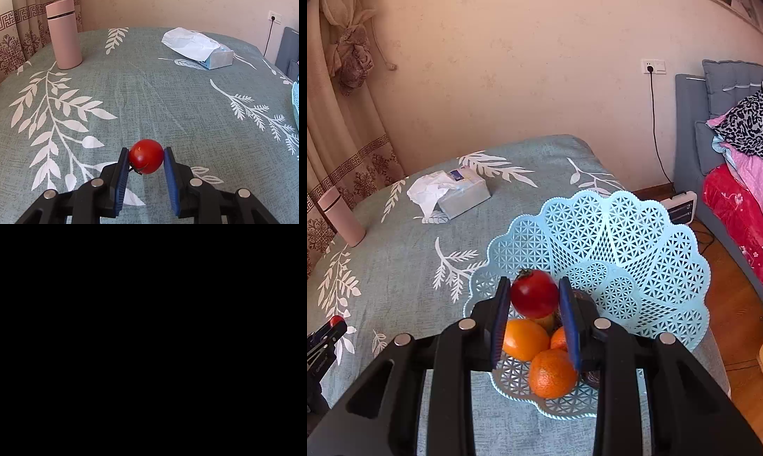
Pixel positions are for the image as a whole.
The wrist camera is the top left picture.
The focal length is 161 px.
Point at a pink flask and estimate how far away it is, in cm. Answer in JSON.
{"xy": [63, 34], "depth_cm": 28.4}
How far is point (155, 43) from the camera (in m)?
0.42
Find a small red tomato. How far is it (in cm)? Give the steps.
Position in the image: (146, 155)
Edge pixels: (136, 169), (157, 141)
Apparent span = √((157 − 136)² + (169 − 141)²) = 35 px
Real span ≈ 2.7 cm
Depth = focal length × real span ÷ apparent span = 161 × 2.7 ÷ 35 = 12.4 cm
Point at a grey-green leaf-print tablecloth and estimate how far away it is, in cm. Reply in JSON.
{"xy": [148, 95], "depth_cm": 25.8}
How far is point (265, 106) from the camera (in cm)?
24.3
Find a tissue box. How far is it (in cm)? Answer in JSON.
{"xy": [202, 50], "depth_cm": 30.4}
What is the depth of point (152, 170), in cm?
11.8
